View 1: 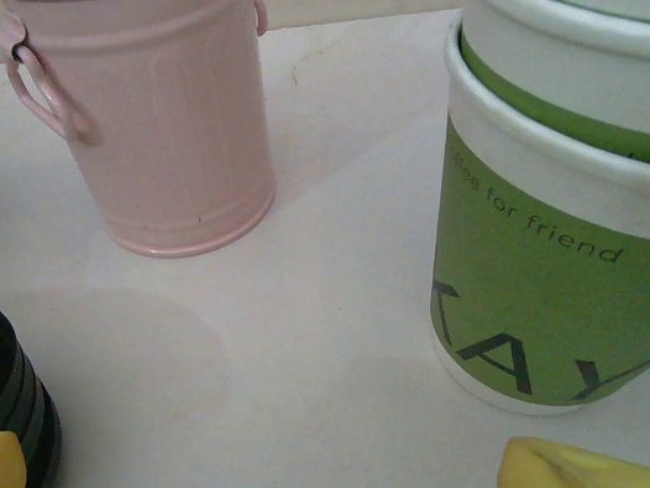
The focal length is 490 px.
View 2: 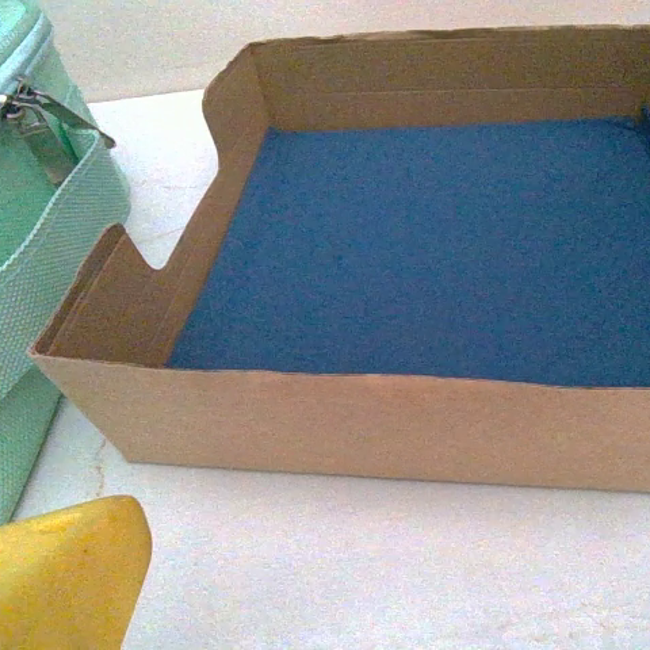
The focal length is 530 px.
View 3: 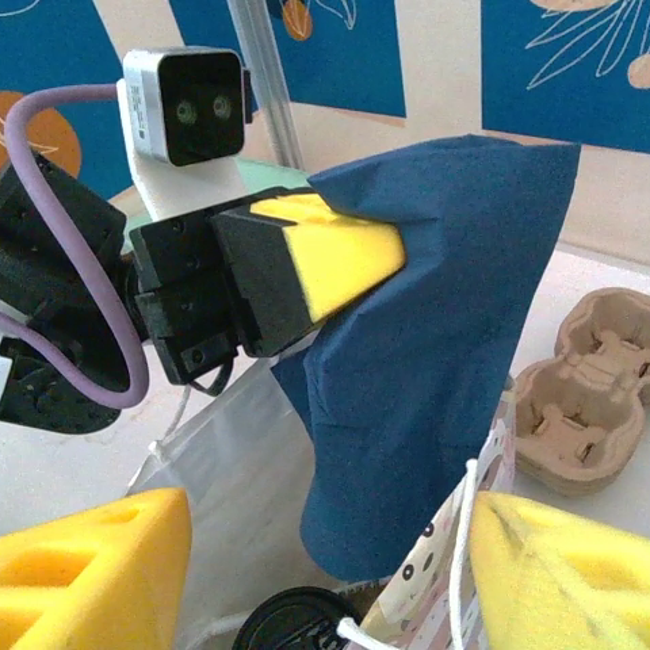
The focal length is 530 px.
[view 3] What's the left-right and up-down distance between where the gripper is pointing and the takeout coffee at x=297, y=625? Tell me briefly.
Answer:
Approximately 18 millimetres to the left and 227 millimetres down.
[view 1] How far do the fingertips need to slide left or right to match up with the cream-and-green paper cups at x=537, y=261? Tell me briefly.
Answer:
61 millimetres to the right, roughly.
